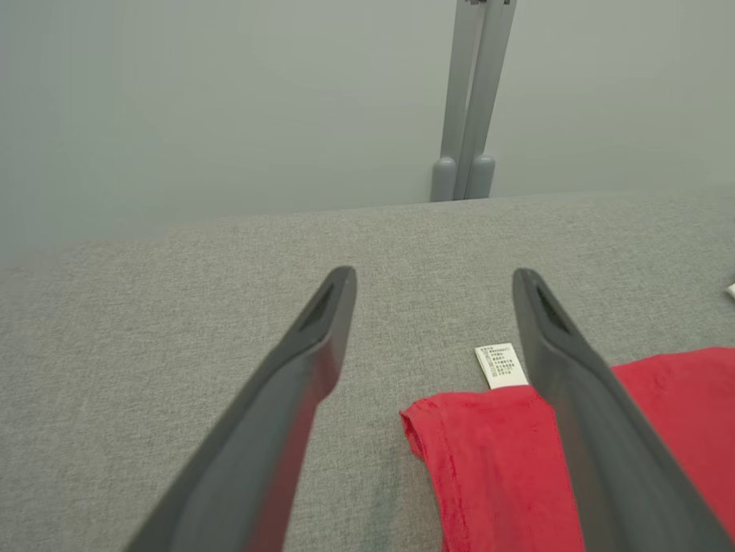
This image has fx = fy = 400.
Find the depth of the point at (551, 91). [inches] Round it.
22 in
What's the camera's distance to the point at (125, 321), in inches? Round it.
11 in
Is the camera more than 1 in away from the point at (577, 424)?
yes
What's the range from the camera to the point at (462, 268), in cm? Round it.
30 cm
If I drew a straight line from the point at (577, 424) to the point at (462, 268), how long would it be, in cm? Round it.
24 cm
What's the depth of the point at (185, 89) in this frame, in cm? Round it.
54 cm
